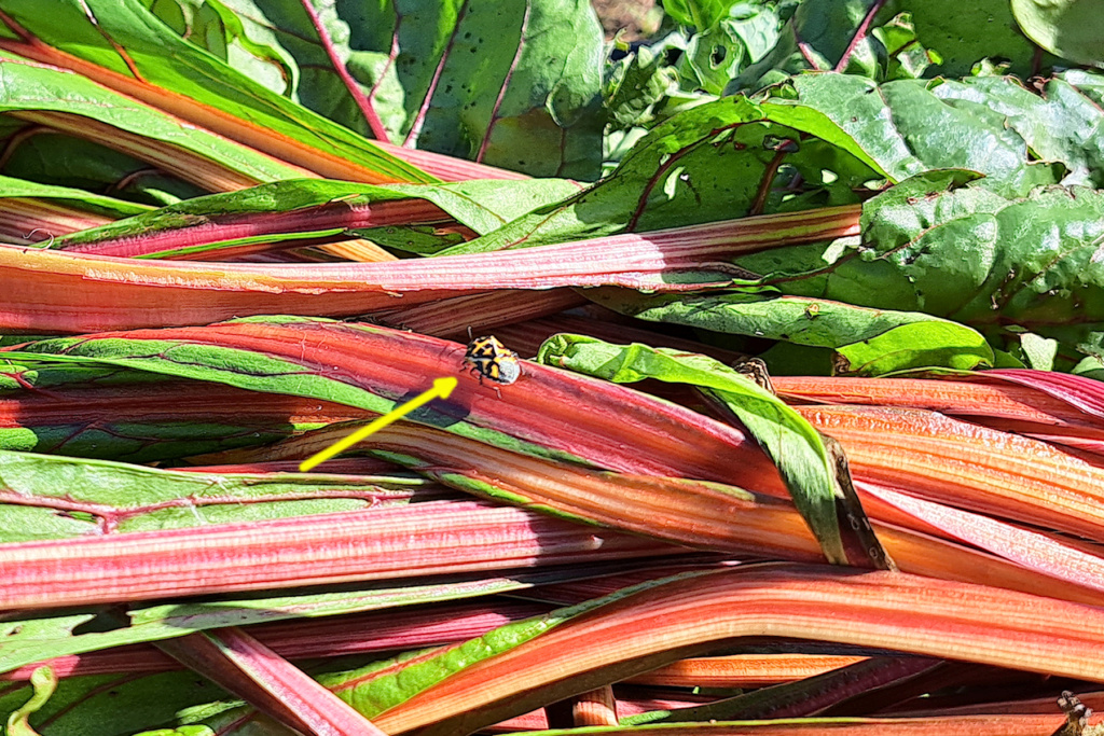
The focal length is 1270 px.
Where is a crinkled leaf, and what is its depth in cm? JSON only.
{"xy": [328, 210], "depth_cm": 22.7}
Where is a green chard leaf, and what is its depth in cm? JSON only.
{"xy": [820, 329], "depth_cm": 21.0}
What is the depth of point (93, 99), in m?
0.24
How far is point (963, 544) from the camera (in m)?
0.20
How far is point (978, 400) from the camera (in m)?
0.21
